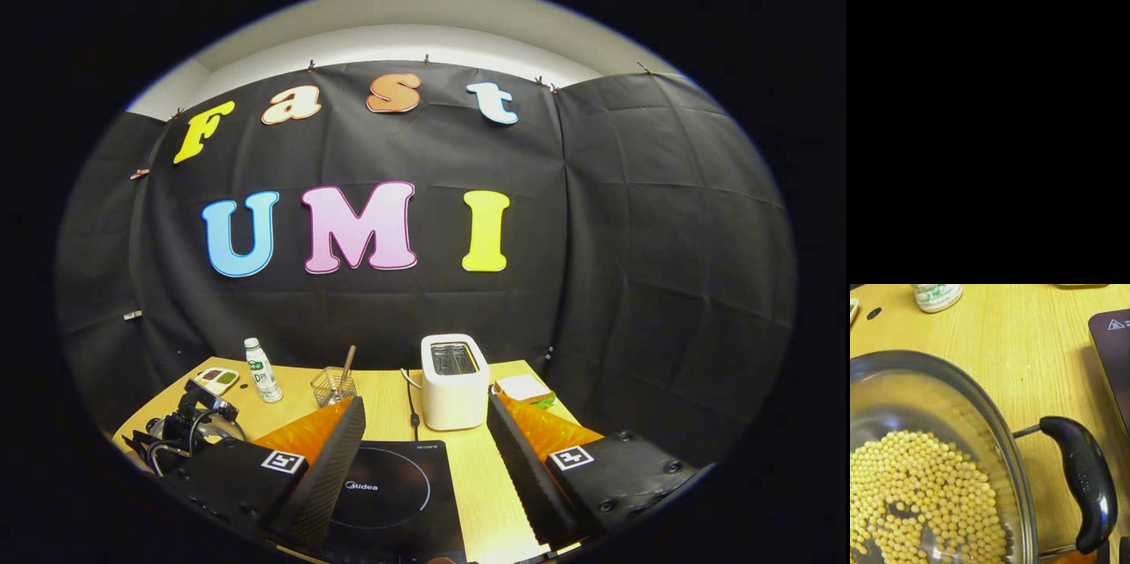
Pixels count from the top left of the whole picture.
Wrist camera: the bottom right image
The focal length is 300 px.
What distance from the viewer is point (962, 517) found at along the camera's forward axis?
21.2 cm

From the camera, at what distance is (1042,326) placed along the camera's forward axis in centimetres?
30.6

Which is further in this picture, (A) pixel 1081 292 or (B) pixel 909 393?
(A) pixel 1081 292

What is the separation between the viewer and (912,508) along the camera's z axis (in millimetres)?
229

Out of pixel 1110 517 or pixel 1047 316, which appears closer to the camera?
pixel 1110 517

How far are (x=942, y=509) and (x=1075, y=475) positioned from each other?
0.13 metres

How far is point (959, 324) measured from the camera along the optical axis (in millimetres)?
356

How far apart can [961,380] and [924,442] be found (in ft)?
0.29

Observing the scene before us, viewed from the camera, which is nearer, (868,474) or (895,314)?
(868,474)

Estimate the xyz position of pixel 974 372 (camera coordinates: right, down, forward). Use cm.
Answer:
(-1.7, -5.7, 29.9)

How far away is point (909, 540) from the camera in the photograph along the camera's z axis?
21.6 centimetres

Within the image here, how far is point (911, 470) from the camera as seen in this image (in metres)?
0.24

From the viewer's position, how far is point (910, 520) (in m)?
0.23

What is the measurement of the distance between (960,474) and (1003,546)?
6.8 cm

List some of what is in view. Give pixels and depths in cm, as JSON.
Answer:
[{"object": "pot", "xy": [885, 498], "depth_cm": 24.1}, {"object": "wooden table", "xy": [1021, 325], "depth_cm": 31.8}, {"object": "black handle", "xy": [1086, 479], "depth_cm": 12.3}]

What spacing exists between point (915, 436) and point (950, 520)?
0.09m

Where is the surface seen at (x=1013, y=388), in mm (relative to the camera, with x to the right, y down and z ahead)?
(21, -36, 270)

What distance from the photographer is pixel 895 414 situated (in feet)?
0.85
